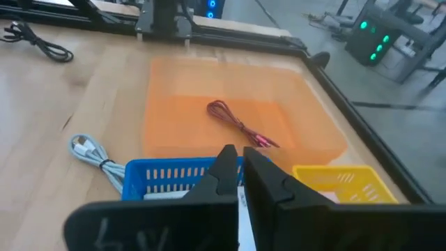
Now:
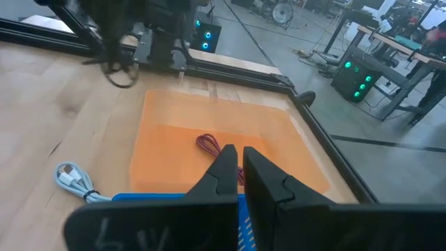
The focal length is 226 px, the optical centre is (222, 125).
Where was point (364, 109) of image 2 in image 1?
[381, 72]
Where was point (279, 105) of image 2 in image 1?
[291, 69]
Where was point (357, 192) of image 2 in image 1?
[376, 152]
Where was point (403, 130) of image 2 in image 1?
[423, 91]
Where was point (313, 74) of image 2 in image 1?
[325, 39]
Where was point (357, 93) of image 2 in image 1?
[373, 56]
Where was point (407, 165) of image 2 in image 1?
[426, 128]
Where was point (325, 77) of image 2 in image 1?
[339, 41]
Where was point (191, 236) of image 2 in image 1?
on the gripper
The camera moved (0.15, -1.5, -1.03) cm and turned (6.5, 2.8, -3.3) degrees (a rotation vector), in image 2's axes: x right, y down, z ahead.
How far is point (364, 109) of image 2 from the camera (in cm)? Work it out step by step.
Same point in image 1: (381, 72)
Lens distortion: small
Corrected for the turn = (381, 72) rotated by (-6.5, -2.8, 3.3) degrees = (364, 108)
Shift in y = 108 - 109 = -1 px, too small to triangulate
Estimated depth ≈ 318.8 cm
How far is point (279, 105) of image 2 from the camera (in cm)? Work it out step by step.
Same point in image 1: (291, 69)
Lens distortion: small
Corrected for the turn = (291, 69) rotated by (-6.5, -2.8, 3.3) degrees = (280, 100)
Shift in y = 100 - 105 = -5 px, too small to triangulate
Estimated depth ≈ 59.0 cm
